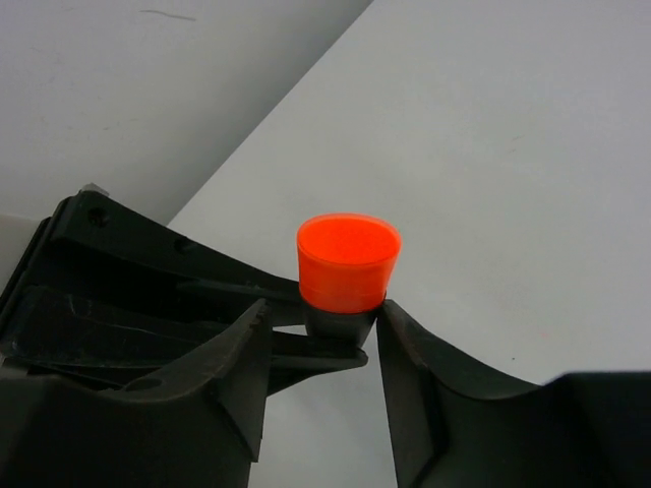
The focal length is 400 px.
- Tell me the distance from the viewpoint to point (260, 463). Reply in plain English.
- 15.6 inches or so.
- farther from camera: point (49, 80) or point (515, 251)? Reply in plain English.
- Point (49, 80) is deeper.
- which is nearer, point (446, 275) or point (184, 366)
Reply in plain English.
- The closer one is point (184, 366).
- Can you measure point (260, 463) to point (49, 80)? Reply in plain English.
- Somewhere around 21.3 inches.
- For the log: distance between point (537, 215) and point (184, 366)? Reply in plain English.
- Estimated: 14.6 inches.
